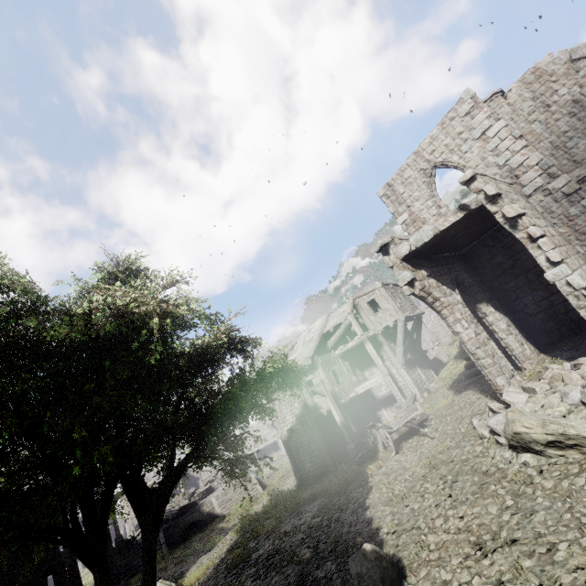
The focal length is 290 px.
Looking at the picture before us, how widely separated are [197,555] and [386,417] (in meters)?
14.8

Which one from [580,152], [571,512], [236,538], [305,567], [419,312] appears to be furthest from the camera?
[419,312]

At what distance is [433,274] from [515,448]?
6.26 m

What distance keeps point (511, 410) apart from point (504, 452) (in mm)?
1221

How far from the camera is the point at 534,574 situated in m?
4.16

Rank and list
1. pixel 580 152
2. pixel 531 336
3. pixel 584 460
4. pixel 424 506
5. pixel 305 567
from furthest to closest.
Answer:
pixel 531 336 > pixel 580 152 > pixel 305 567 > pixel 424 506 > pixel 584 460

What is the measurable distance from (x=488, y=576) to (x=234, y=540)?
575 inches

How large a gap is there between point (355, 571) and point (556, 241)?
11009mm

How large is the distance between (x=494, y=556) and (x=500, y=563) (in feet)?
0.55

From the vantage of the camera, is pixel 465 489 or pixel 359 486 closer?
pixel 465 489

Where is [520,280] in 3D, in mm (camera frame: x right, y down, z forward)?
(9774, -531, 12586)

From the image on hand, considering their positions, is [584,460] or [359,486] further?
[359,486]

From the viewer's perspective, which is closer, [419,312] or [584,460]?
[584,460]

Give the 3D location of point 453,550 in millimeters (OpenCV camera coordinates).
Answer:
(2978, 4776, 5430)

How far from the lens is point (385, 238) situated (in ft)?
35.4

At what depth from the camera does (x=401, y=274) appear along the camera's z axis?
10.2 metres

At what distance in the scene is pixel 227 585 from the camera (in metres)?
10.3

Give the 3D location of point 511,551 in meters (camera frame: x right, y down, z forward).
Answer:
(3.50, 4.15, 4.70)

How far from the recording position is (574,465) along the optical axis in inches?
215

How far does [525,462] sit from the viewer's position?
20.7ft

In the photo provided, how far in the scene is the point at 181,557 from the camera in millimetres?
19188

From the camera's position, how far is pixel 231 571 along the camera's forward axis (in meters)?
11.2

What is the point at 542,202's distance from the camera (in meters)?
11.7
